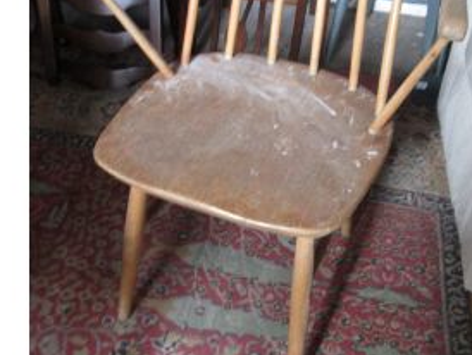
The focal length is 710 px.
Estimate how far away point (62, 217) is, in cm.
146.4
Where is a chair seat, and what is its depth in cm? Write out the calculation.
Position in the image: (250, 143)
Edges: (105, 130), (385, 157)
Size in the image = sqrt((385 - 105)**2 + (157 - 130)**2) = 281 px
True size ~ 42.3 cm
Depth = focal length * true size / size in the image = 710 * 42.3 / 281 = 106.9 cm
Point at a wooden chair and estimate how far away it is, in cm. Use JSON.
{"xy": [266, 102], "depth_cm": 115.6}
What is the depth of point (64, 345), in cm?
123.2
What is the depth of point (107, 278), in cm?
135.0
